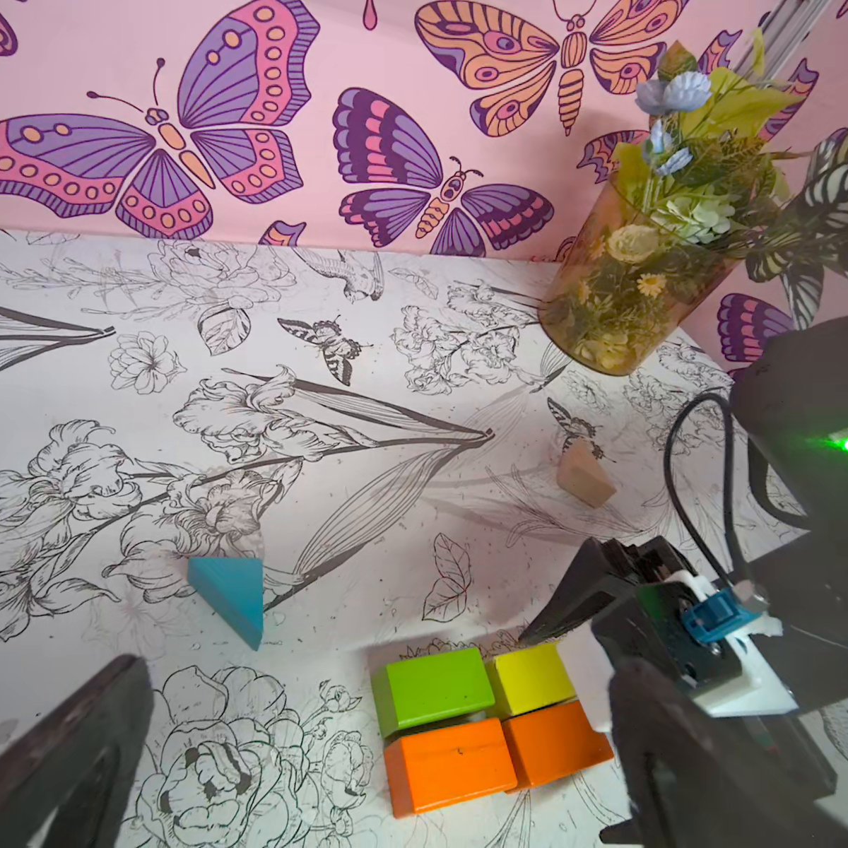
[request] When the tan wedge at column 583, row 476 and the teal wedge at column 233, row 593 are slid together sideways, which edge of the tan wedge at column 583, row 476 makes contact, left or right?
[reply] left
[request] If the teal wedge at column 233, row 593 and the tan wedge at column 583, row 476 were slid sideways until both sat on one line of sight from the camera, which would block the view of the other, the teal wedge at column 233, row 593 or the tan wedge at column 583, row 476?
[reply] the teal wedge
[request] If a laser pointer's dot moved from the teal wedge at column 233, row 593 to the tan wedge at column 583, row 476 on a screen displaying this picture, would it travel left or right?
[reply] right
